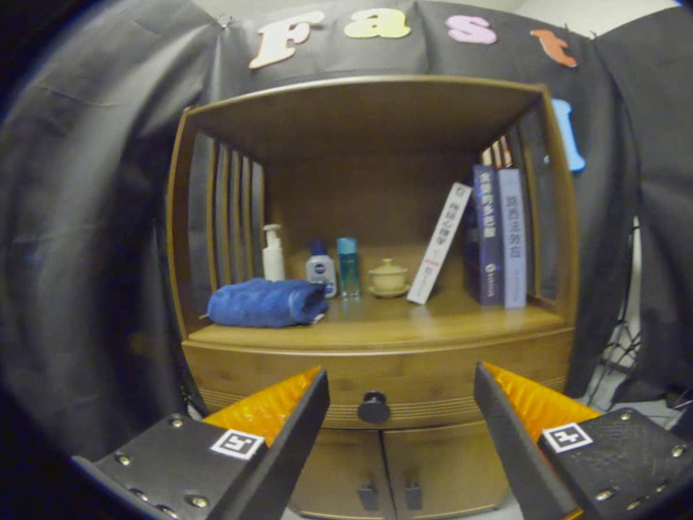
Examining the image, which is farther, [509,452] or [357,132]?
[357,132]

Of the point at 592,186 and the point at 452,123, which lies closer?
the point at 452,123

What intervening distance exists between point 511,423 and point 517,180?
0.429 meters

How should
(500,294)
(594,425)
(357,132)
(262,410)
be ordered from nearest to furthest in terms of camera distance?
(594,425)
(262,410)
(500,294)
(357,132)

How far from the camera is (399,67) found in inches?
25.92

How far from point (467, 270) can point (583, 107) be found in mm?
840

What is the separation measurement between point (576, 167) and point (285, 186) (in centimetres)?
84.8

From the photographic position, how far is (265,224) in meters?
0.687

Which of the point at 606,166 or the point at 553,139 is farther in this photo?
the point at 606,166

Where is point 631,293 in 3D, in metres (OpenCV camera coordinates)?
(1.100, 0.157, 0.709)

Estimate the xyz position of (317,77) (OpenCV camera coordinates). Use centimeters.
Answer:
(-11.9, -62.1, 69.9)

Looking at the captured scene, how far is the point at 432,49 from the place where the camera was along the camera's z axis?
0.639 meters

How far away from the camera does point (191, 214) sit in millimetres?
744

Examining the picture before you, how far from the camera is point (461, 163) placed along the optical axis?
24.22 inches

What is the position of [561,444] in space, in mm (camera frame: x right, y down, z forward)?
(57, 63, 48)

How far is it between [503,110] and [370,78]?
9.12 inches

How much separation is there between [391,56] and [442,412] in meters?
0.994

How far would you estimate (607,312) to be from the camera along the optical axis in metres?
0.695

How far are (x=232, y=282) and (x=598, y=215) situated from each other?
1.017 metres

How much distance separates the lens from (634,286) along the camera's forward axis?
69.4cm

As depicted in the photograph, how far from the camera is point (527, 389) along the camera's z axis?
9.6cm

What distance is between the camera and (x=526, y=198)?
1.272 feet

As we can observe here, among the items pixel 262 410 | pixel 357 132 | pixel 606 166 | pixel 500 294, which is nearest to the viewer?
pixel 262 410
